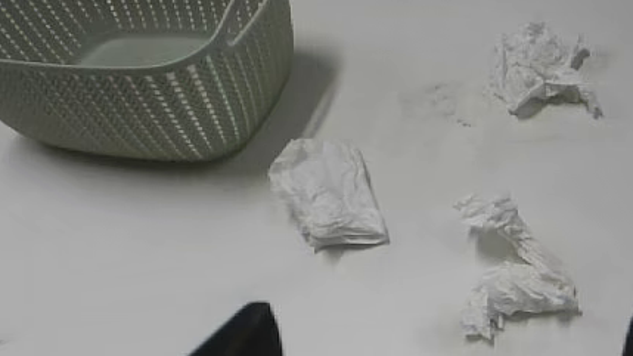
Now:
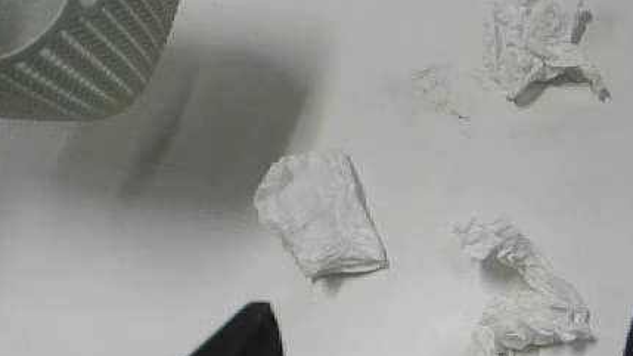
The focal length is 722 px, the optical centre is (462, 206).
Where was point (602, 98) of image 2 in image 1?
[596, 116]
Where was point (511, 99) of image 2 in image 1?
[512, 112]
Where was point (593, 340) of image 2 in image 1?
[579, 312]
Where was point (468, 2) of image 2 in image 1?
[478, 35]
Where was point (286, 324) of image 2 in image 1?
[286, 286]
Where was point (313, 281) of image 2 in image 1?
[315, 251]
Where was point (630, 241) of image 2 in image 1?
[617, 231]
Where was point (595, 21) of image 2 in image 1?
[592, 57]
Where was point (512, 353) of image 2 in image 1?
[502, 319]
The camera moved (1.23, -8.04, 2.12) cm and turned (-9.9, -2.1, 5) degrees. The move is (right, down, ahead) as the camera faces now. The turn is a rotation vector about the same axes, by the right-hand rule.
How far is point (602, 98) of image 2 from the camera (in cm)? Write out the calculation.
Match in image 1: (596, 116)
Lens distortion: small
With the camera's turn undone = (596, 116) rotated by (9.9, 2.1, -5) degrees = (615, -29)
Parallax in y = -29 - 98 = -127 px
Pixels from centre = -29 - 206 = -235 px
Depth = (focal length * move down - pixels from centre * move ahead) / parallax = (722 * (-8.04) - (-235) * 2.12) / (-127) = (-5804.88 - (-498.2)) / (-127) = -5306.68 / (-127) = 41.8 cm
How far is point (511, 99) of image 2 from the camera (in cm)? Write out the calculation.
Match in image 1: (512, 112)
Lens distortion: small
With the camera's turn undone = (512, 112) rotated by (9.9, 2.1, -5) degrees = (527, -25)
Parallax in y = -25 - 99 = -124 px
Pixels from centre = -25 - 206 = -231 px
Depth = (focal length * move down - pixels from centre * move ahead) / parallax = (722 * (-8.04) - (-231) * 2.12) / (-124) = (-5804.88 - (-489.72)) / (-124) = -5315.16 / (-124) = 42.9 cm
